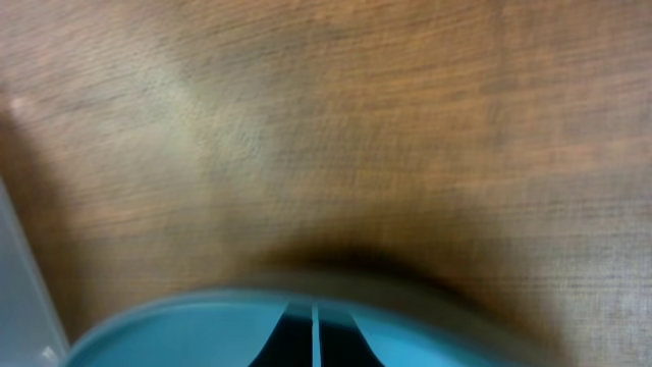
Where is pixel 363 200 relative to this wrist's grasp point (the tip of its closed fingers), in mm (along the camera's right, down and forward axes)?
(13, -29, 13)

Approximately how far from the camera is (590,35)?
0.082 m

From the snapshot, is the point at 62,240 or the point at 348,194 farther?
the point at 62,240

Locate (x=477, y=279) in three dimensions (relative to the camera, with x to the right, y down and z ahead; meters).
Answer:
(0.048, 0.031, 0.103)

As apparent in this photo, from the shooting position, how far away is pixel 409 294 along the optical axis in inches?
4.35

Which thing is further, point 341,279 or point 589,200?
point 341,279

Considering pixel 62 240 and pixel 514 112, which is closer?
pixel 514 112

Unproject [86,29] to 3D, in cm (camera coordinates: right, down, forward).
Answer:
(-8.8, -5.7, 12.2)

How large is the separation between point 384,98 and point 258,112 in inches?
1.65

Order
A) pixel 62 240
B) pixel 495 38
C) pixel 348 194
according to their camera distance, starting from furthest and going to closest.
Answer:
pixel 62 240
pixel 348 194
pixel 495 38

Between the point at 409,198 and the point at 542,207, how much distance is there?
0.122 ft

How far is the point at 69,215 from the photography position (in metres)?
0.145

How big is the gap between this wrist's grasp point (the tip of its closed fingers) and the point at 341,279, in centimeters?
2.2

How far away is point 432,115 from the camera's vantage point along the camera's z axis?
9.6 centimetres

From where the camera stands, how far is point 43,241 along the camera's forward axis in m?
0.154

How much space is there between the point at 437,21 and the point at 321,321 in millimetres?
83

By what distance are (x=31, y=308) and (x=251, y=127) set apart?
15.6 centimetres

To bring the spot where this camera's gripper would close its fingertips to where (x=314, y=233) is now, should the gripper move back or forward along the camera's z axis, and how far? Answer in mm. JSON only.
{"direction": "forward", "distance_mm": 20}

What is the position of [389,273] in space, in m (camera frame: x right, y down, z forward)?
(0.022, 0.031, 0.111)

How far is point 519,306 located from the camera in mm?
101

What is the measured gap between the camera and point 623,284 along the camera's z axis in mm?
93

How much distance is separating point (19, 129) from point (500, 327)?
204mm

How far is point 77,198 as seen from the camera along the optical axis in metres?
0.141

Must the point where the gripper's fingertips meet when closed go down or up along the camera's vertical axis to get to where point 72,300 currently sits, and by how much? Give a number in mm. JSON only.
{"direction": "down", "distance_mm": 22}

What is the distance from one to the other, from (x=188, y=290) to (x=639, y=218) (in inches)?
5.99

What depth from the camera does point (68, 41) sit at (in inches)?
4.92

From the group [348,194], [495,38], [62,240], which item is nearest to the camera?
[495,38]
